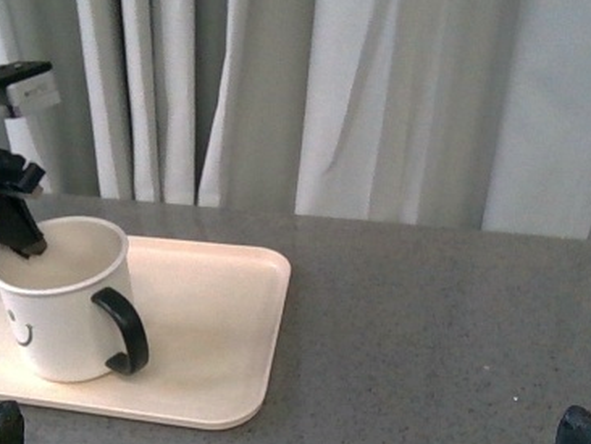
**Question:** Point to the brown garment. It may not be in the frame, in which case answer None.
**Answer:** None

**Question:** At which pixel can you see the plate, and how far away, in centimetres? It may not be in the frame, in which case answer None.
**Answer:** (207, 370), 46.1 centimetres

**Question:** Where along the depth axis is the mug, counting from the camera, in centimetres? Leave out the unit. It may not be in the frame, in which case answer None.
**Answer:** 40.3

**Question:** how far the surface at (96, 354) from the surface at (199, 368)
Report lengths in centimetres. Leave out the unit.
**Answer:** 7.7

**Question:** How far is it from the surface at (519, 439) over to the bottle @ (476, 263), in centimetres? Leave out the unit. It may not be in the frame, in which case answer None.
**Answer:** None

